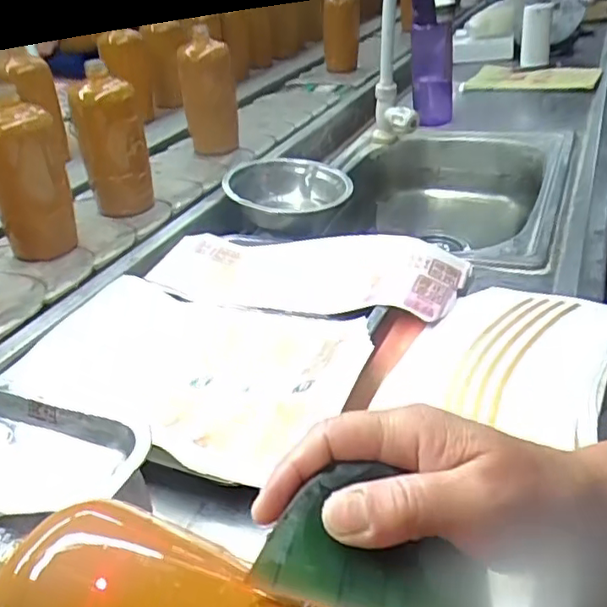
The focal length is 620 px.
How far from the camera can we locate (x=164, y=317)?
2.061 ft

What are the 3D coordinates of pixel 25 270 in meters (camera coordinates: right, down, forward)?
(-0.330, -0.040, 0.735)

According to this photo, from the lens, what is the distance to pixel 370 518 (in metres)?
0.221

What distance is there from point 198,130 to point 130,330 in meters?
0.688

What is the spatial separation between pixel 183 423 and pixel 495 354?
10.43 inches

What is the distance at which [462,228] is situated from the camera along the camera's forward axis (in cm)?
101.2

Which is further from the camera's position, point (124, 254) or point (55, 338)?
point (124, 254)

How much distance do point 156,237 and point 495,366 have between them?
0.443m

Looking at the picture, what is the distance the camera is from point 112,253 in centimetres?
74.0

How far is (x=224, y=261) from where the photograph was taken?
0.725 meters

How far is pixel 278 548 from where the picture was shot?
225mm

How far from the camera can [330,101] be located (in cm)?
136.8

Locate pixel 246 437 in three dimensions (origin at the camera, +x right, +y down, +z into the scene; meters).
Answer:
(-0.043, 0.100, 0.463)

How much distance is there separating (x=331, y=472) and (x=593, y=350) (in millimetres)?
437

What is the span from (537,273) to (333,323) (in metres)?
0.225

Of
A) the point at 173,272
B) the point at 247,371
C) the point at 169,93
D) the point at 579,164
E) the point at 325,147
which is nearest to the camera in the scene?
the point at 247,371

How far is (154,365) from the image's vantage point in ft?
1.847

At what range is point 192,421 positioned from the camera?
0.487 meters

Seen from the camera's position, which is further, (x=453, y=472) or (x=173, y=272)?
(x=173, y=272)

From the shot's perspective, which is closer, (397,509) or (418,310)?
(397,509)

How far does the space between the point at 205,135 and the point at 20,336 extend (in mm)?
721

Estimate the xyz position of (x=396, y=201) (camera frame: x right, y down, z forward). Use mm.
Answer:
(159, -174, 1054)

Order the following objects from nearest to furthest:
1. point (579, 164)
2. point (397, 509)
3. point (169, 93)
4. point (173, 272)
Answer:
point (397, 509)
point (173, 272)
point (579, 164)
point (169, 93)
